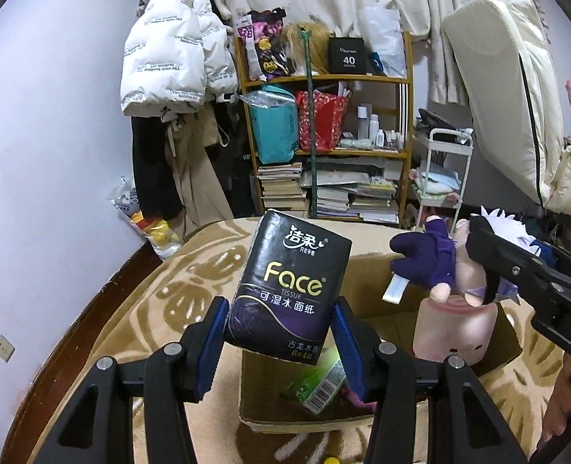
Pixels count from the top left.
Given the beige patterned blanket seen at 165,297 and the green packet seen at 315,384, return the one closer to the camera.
The green packet
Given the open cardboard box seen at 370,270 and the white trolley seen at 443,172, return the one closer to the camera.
The open cardboard box
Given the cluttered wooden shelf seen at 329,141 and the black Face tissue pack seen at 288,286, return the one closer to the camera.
The black Face tissue pack
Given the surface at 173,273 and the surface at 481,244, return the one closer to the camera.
The surface at 481,244
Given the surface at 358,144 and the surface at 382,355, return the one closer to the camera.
The surface at 382,355
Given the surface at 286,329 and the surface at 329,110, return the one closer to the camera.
The surface at 286,329
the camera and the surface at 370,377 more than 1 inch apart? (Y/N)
Y
